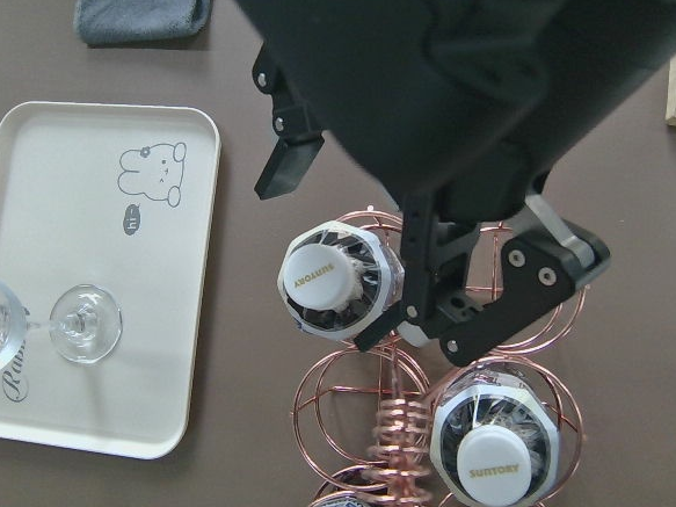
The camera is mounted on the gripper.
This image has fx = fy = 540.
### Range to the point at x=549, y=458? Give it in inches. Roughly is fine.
11 inches.

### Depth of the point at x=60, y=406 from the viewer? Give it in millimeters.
485 millimeters.

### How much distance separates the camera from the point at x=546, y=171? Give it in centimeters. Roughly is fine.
14 centimeters.

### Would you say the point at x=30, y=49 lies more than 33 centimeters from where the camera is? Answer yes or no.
Yes.

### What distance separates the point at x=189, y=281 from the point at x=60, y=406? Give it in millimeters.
161 millimeters.

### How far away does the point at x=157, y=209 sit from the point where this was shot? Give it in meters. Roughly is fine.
0.49 meters.

